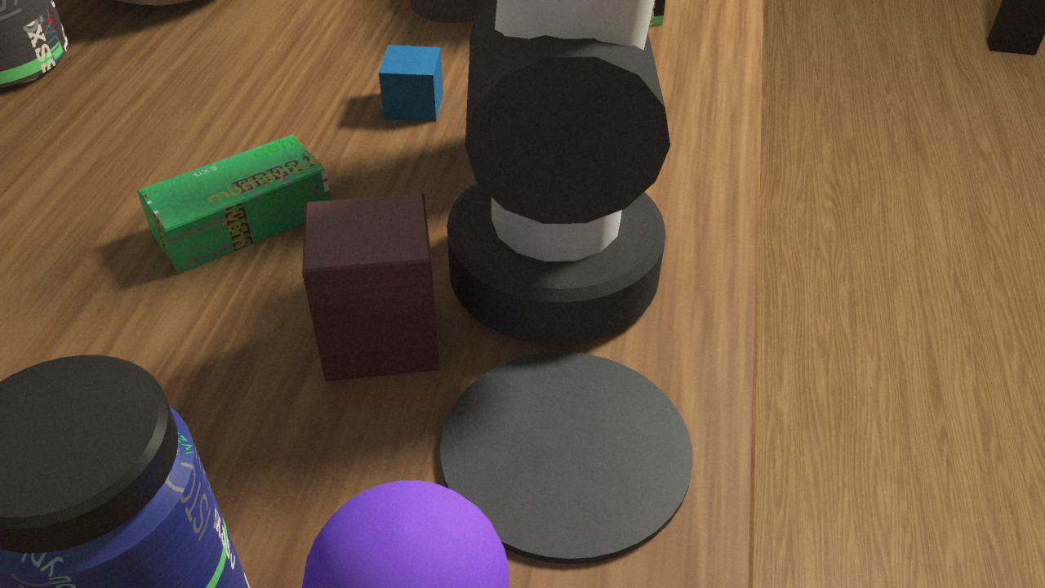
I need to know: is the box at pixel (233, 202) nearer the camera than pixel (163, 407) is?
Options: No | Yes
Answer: No
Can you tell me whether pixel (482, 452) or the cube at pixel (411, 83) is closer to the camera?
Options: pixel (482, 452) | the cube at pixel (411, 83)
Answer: pixel (482, 452)
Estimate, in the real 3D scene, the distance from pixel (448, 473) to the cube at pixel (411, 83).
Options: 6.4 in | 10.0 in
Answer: 10.0 in
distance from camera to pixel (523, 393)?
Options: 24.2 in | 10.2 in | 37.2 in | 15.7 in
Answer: 15.7 in
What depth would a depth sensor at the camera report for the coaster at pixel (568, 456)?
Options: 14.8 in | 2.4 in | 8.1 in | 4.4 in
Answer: 14.8 in
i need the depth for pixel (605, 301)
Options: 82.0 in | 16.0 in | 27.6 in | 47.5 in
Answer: 16.0 in
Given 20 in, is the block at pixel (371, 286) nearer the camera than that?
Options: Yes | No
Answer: Yes
